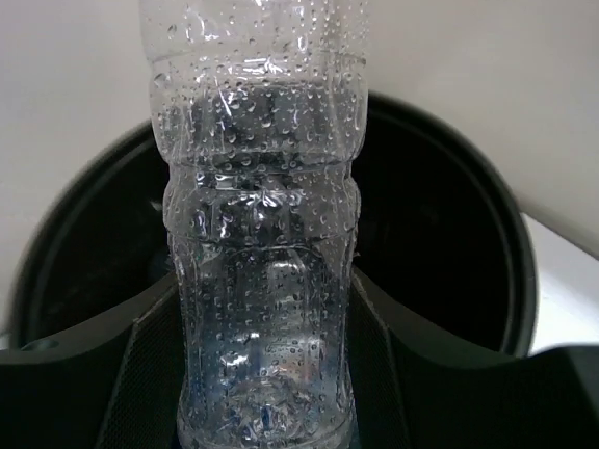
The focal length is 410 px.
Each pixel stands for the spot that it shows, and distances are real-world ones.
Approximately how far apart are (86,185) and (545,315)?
1.440 ft

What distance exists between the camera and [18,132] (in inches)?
15.52

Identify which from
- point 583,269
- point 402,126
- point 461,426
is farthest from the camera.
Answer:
point 583,269

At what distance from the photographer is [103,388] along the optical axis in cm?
7.3

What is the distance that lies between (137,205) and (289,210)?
0.172 meters

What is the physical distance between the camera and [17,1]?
13.12 inches

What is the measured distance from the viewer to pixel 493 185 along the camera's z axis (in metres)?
0.188

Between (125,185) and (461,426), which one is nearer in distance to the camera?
(461,426)

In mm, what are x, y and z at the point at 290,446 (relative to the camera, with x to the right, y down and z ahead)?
(-3, 66, 119)

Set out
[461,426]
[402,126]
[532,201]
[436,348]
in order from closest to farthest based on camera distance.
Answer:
[461,426], [436,348], [402,126], [532,201]

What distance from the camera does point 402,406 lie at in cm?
7.1

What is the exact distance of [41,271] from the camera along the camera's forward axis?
0.194 meters

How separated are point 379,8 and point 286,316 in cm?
49.0

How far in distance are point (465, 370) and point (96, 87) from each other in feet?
1.528

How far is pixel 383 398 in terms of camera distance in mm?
85

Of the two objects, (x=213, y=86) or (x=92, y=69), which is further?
(x=92, y=69)

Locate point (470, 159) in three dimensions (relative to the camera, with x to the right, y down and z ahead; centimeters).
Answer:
(8.2, -3.1, 19.8)

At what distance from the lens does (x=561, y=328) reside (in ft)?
1.355

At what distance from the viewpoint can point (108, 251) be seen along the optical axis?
0.235m

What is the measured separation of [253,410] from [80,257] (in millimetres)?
151

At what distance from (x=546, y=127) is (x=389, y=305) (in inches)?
16.06

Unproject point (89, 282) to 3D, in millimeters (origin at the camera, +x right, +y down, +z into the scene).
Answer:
(-118, 32, 224)
